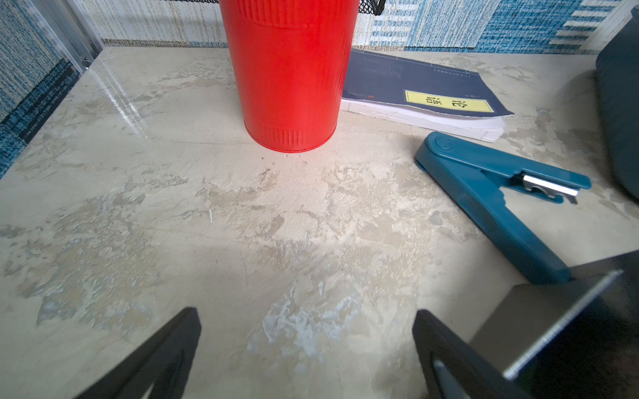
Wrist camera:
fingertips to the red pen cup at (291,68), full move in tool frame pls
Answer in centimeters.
The hand-frame displacement from the fingertips to the red pen cup at (291,68) is 1.3 centimeters to the left, 9.1 centimeters up and 11.8 centimeters forward.
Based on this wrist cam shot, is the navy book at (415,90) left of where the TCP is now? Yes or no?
No.
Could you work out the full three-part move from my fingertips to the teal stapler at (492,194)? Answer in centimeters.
Should be 15.2 centimeters to the right, 0.4 centimeters up and 10.3 centimeters forward.
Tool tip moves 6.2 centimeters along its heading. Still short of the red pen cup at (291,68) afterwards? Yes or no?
Yes.
